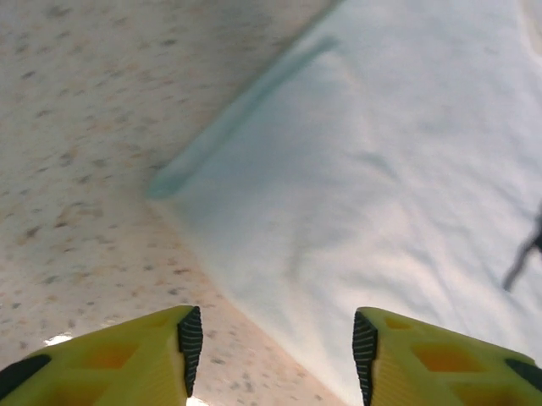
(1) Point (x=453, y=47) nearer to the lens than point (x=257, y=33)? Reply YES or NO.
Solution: NO.
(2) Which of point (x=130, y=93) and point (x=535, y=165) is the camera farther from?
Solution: Point (x=535, y=165).
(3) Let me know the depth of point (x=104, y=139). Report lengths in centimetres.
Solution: About 11.7 centimeters.
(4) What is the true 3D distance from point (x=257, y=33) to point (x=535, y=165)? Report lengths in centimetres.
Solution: About 20.9 centimeters.
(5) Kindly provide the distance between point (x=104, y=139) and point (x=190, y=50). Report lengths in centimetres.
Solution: About 4.7 centimeters.
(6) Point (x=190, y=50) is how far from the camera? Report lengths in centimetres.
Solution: About 12.6 centimeters.
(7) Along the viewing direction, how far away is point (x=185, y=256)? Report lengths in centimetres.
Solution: About 13.1 centimeters.
